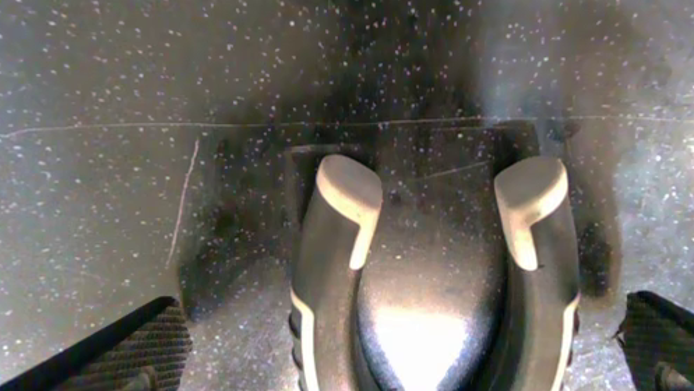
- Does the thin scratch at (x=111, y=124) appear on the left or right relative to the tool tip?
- Left.
